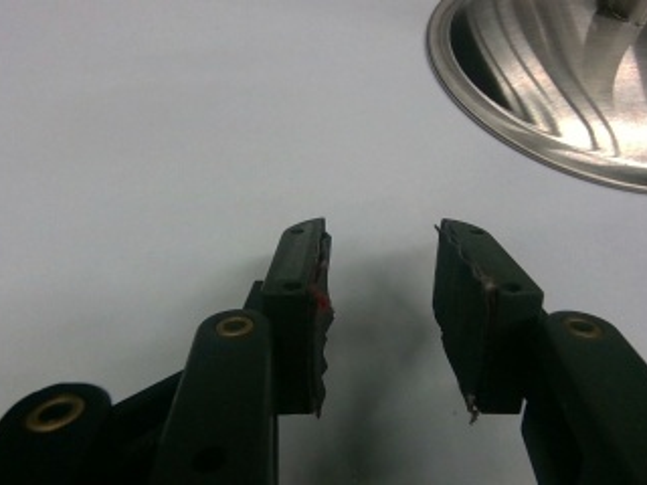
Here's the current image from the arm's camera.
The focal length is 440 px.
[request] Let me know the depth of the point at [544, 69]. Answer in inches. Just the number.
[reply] 6.6
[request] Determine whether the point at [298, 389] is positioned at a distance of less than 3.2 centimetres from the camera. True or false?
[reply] false
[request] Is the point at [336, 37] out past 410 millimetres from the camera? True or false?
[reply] false
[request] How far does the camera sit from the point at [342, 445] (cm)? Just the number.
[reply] 9.9
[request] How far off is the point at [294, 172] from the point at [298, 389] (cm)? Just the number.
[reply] 8.8
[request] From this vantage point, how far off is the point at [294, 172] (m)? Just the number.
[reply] 0.145
